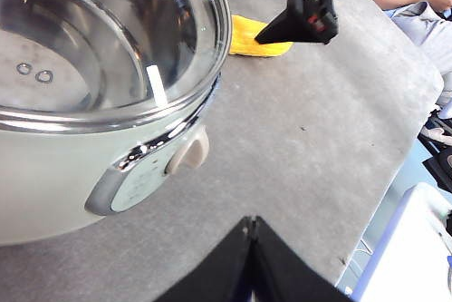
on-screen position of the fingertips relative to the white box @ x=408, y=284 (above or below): above
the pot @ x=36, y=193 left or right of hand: left
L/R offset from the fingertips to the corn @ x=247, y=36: 0.004 meters to the left
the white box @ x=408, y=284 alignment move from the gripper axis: 0.165 meters to the right and 0.216 meters down
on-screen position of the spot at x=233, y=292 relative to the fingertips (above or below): below
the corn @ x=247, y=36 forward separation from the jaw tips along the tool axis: 0.387 meters
